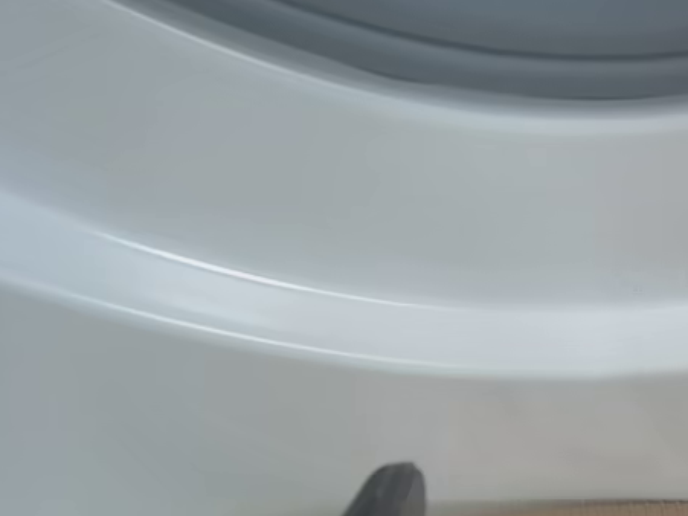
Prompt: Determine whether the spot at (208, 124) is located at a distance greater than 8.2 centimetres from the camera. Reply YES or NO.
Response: YES.

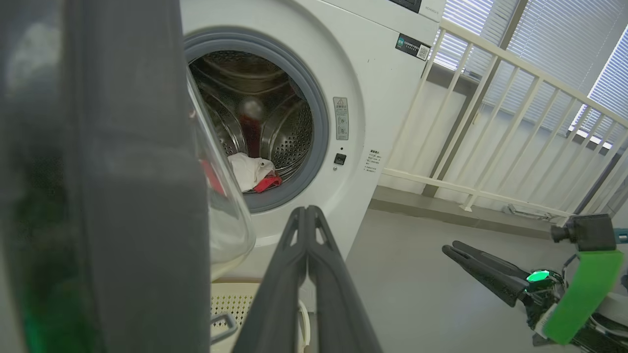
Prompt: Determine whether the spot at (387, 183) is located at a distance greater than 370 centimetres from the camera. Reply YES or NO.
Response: NO.

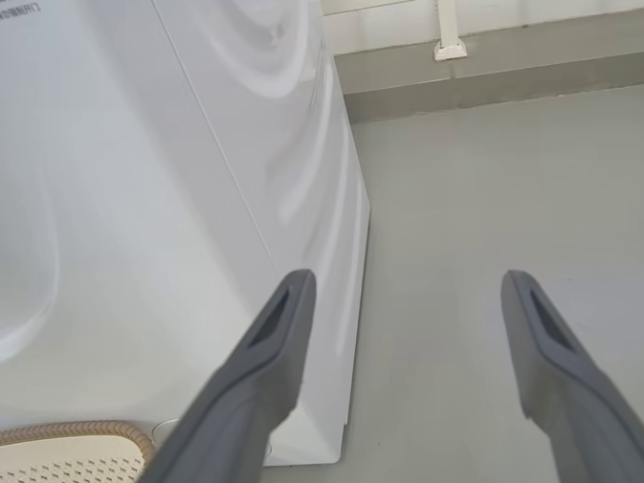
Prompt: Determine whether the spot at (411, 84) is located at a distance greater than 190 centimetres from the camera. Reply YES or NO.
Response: NO.

